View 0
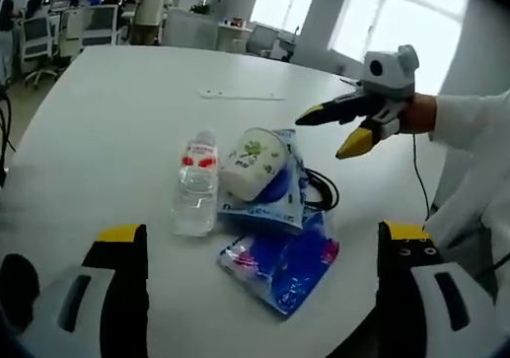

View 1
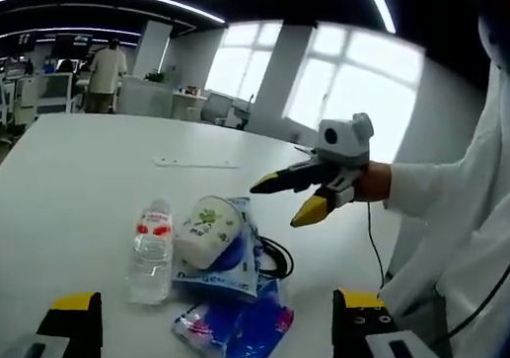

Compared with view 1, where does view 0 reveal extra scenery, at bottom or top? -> bottom
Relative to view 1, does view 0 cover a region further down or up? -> down
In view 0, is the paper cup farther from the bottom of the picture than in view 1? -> yes
